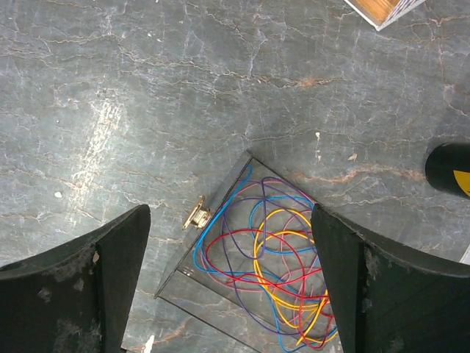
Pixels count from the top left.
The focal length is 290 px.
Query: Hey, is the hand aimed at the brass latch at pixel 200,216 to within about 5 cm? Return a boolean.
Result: false
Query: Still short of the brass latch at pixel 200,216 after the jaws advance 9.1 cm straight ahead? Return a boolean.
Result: false
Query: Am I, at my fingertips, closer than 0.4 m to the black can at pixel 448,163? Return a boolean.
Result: true
